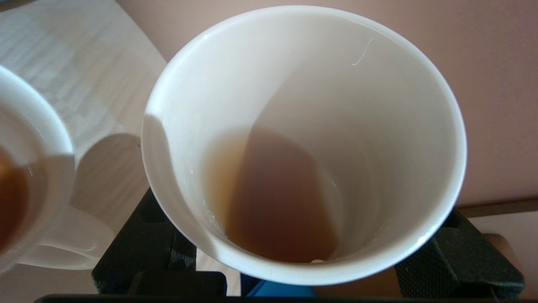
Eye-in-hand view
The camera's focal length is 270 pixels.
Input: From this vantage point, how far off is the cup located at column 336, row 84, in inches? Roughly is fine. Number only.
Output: 4
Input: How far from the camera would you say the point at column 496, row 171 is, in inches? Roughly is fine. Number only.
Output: 13
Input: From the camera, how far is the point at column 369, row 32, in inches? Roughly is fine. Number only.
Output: 3
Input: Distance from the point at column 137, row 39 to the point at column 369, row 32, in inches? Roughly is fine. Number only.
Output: 10
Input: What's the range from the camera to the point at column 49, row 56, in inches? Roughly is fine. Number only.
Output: 8
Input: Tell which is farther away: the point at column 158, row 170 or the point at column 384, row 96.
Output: point at column 384, row 96
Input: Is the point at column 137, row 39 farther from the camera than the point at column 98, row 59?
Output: Yes
